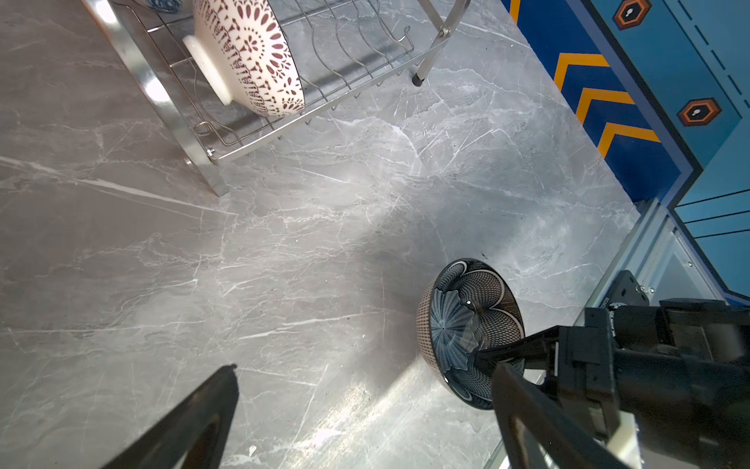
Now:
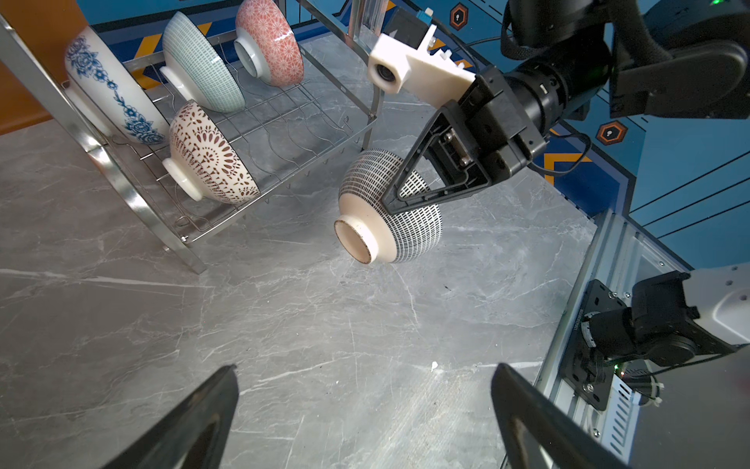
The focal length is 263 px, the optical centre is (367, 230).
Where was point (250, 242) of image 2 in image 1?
[279, 167]
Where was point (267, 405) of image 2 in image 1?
[291, 349]
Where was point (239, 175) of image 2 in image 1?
[287, 79]
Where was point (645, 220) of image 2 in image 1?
[690, 217]
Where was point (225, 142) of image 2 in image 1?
[276, 26]
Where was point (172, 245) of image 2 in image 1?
[196, 158]
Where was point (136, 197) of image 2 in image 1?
[151, 84]
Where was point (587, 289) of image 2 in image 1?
[616, 279]
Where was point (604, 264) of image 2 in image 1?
[637, 256]
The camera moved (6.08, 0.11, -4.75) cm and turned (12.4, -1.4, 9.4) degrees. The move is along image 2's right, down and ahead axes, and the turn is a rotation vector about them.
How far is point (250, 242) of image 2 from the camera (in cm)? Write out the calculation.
Same point in image 1: (279, 167)
Lens distortion: small
Without the rotation = (279, 167) rotated by (-12.4, 1.4, -9.4) degrees = (284, 239)
Disparity in x = 284 - 250 = 34 px
Pixels from centre = 284 - 367 = -83 px
Depth = (focal length × move right - pixels from centre × move ahead) / disparity = (263 × 6.08 - (-83) × (-4.75)) / 34 = (1599.04 - 394.25) / 34 = 1204.79 / 34 = 35.4 cm
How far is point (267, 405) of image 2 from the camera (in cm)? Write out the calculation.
Same point in image 1: (291, 349)
Lens distortion: small, but non-square pixels can throw off triangulation
Depth ≈ 28.2 cm
